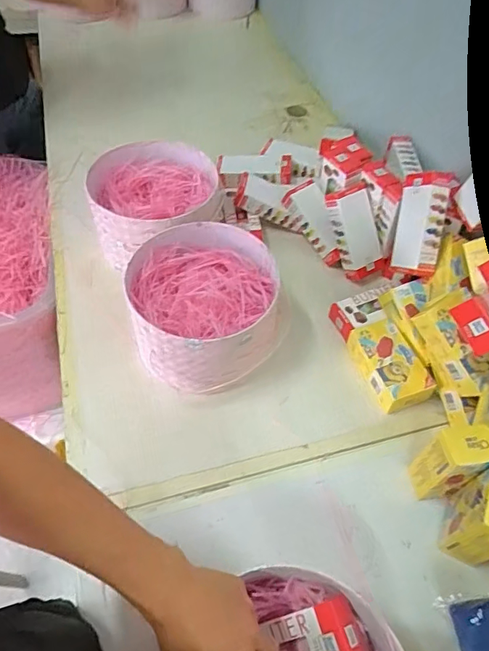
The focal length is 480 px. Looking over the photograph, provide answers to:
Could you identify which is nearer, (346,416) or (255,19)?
(346,416)

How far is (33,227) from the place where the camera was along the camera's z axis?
102.5cm

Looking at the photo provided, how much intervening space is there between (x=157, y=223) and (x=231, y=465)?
0.38 metres

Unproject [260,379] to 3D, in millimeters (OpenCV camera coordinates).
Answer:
(26, 85, 751)

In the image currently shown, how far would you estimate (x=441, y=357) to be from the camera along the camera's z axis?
26.10 inches

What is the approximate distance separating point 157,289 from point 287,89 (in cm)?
89.5

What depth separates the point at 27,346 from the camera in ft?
3.21

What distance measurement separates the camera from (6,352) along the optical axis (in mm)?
964

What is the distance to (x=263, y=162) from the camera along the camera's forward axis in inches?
41.48

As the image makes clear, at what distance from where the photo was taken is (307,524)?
0.62 metres

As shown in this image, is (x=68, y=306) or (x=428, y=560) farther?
(x=68, y=306)

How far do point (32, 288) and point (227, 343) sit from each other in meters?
0.56

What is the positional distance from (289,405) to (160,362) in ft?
0.68

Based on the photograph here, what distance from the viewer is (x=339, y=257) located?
880mm

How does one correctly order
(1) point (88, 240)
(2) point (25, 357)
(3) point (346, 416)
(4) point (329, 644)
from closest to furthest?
(4) point (329, 644), (3) point (346, 416), (1) point (88, 240), (2) point (25, 357)

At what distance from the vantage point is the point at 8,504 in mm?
347

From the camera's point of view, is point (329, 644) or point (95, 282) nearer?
point (329, 644)

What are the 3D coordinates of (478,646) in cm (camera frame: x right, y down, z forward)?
(23.8, 32.6, 48.4)

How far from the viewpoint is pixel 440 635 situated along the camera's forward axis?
1.793 ft

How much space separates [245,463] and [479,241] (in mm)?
467

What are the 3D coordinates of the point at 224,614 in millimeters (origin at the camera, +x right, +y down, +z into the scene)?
(-16, 233, 384)

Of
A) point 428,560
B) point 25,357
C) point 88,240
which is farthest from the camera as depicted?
point 25,357

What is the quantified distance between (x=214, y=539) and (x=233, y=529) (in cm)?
2.8
